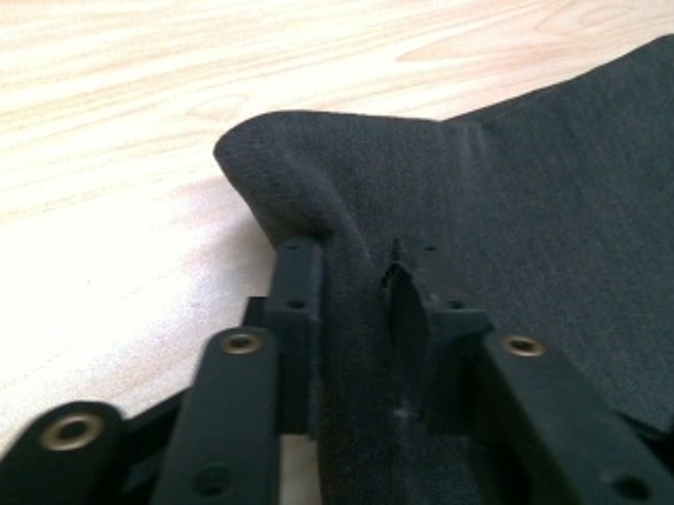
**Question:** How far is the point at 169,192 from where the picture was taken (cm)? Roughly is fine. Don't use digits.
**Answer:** Fourteen centimetres.

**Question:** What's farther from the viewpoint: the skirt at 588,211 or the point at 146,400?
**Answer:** The skirt at 588,211.

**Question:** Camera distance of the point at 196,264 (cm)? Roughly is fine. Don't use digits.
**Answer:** Thirteen centimetres.

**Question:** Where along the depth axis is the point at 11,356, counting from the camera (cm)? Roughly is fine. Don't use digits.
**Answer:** Eleven centimetres.

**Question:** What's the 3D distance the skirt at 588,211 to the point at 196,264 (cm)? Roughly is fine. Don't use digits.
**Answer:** Twelve centimetres.

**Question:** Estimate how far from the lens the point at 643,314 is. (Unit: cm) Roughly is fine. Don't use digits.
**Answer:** Twelve centimetres.

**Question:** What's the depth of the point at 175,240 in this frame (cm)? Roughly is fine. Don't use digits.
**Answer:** Thirteen centimetres.

